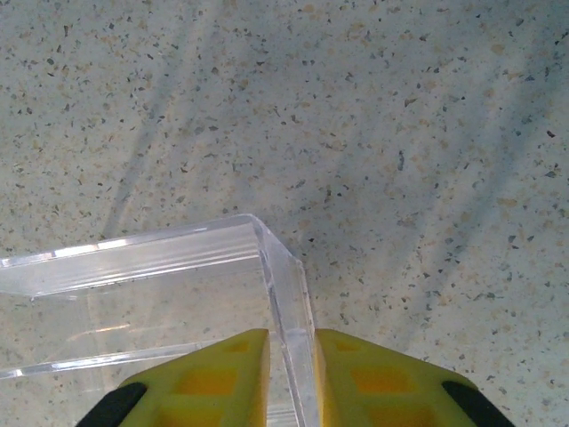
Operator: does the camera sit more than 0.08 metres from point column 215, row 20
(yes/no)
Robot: yes
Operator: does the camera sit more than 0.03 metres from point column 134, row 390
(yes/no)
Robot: yes
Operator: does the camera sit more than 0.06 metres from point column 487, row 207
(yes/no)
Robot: yes
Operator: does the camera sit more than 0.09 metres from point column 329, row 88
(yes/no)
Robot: yes
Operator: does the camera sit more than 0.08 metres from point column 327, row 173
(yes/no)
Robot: yes
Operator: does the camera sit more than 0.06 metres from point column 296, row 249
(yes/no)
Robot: yes
